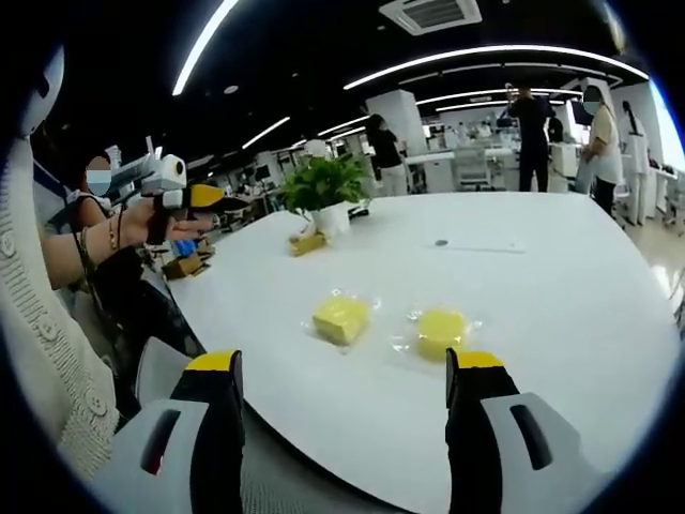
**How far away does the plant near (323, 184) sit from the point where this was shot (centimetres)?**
~73.5 centimetres

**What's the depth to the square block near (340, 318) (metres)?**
~0.390 metres

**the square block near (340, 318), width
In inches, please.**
~3.9 inches

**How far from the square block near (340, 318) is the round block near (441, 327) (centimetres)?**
~17.5 centimetres

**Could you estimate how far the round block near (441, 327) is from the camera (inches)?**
~11.9 inches

